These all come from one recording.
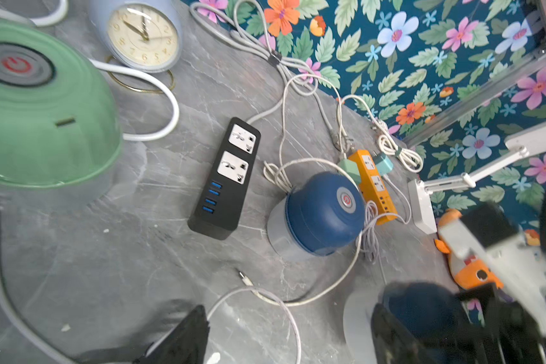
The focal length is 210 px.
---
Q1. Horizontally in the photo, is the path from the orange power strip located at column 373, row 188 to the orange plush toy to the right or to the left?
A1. Right

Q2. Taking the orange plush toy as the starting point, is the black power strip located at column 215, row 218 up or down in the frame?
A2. Up

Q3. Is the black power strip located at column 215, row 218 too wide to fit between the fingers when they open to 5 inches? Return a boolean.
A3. False

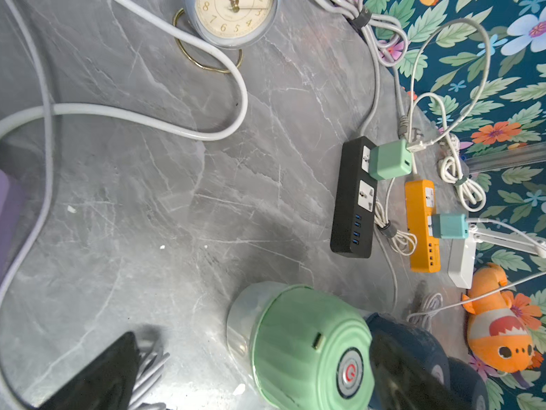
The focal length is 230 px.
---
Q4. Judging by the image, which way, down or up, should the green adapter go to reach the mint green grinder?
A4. Down

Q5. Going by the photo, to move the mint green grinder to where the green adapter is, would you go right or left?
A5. Right

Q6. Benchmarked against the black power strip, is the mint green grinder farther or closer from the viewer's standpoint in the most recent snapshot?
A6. Closer

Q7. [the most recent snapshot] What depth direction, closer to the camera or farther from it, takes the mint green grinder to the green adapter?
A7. Farther

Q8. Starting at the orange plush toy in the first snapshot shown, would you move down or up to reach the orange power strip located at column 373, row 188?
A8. Up

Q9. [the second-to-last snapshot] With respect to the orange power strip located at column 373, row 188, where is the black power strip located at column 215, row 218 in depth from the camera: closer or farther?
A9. Closer

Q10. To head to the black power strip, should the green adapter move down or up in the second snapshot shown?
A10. Down

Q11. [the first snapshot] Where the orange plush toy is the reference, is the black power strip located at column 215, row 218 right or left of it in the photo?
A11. Left

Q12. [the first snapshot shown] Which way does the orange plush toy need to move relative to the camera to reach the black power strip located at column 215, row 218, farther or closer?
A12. Closer

